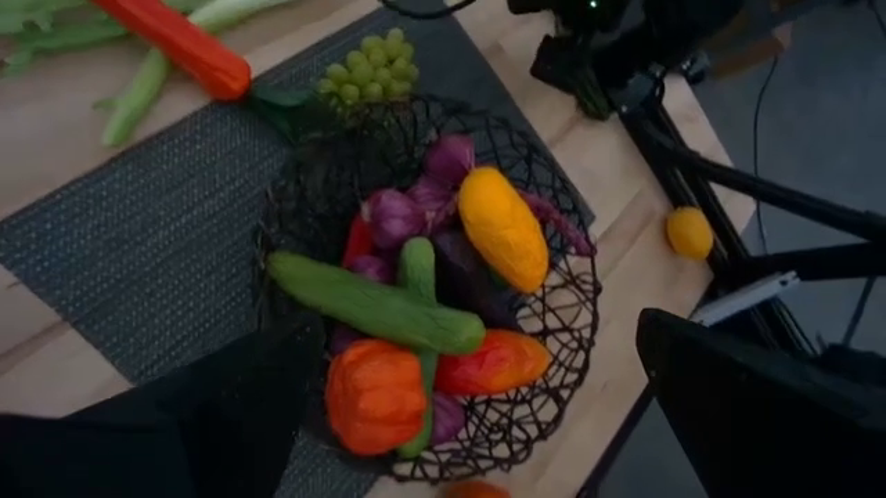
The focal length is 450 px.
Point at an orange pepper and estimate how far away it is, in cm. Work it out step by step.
Position in the image: (377, 400)
Edge pixels: (362, 340), (387, 450)
Apparent span = √((387 − 362)² + (450 − 340)²) = 113 px
Actual span ≈ 7.3 cm
Distance = focal length × actual span ÷ apparent span = 450 × 7.3 ÷ 113 = 29.1 cm
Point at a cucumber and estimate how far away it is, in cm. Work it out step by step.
Position in the image: (380, 309)
Edge pixels: (364, 331), (380, 284)
Apparent span = √((380 − 364)² + (331 − 284)²) = 50 px
Actual span ≈ 3.5 cm
Distance = focal length × actual span ÷ apparent span = 450 × 3.5 ÷ 50 = 31.5 cm
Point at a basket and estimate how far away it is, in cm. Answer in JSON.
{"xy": [355, 159], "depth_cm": 40.1}
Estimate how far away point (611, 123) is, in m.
0.635
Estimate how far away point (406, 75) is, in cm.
44.5
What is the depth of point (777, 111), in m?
2.474
